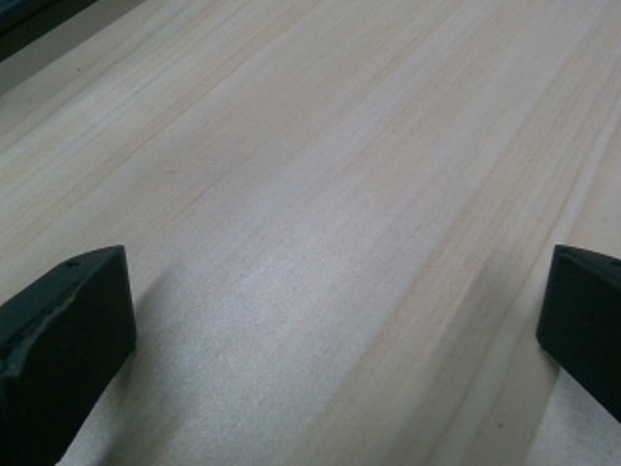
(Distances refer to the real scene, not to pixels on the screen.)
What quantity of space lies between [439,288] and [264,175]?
64mm

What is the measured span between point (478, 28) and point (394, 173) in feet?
0.28

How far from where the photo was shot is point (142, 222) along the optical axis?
11.6 cm

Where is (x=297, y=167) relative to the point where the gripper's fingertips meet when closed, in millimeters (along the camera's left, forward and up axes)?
(9, 25, 29)

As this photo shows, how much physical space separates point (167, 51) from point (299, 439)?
149 millimetres

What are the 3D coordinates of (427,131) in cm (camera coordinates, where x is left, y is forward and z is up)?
(-4.0, 14.6, 3.5)

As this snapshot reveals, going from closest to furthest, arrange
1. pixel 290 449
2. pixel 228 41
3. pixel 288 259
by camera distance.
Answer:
1. pixel 290 449
2. pixel 288 259
3. pixel 228 41

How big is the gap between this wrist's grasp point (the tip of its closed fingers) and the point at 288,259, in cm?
1.3

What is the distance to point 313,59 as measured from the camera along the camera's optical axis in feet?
0.53

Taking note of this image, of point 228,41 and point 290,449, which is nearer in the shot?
point 290,449

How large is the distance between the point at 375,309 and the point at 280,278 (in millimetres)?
29

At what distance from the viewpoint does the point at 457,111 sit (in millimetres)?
150

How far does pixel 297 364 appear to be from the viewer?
9.4cm

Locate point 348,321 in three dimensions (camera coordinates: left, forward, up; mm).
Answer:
(-10, 116, -24)

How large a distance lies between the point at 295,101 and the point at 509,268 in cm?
9.0

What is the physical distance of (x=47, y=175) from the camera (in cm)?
12.9

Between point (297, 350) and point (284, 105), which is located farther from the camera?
point (284, 105)

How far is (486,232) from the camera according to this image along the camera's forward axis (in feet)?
0.42

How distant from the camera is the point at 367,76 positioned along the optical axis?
0.16 metres

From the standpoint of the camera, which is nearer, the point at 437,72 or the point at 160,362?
the point at 160,362

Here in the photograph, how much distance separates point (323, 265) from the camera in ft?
0.41

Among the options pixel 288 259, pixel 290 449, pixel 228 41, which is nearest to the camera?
pixel 290 449

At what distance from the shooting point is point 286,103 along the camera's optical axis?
0.15 m

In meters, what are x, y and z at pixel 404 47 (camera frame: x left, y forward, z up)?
(-0.037, 0.166, 0.073)

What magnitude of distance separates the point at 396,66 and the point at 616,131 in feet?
0.26

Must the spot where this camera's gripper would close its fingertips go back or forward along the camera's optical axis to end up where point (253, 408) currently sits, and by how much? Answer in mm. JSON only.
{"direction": "back", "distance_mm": 24}

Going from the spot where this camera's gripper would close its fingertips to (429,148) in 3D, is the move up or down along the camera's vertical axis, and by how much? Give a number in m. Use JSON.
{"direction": "up", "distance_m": 0.036}
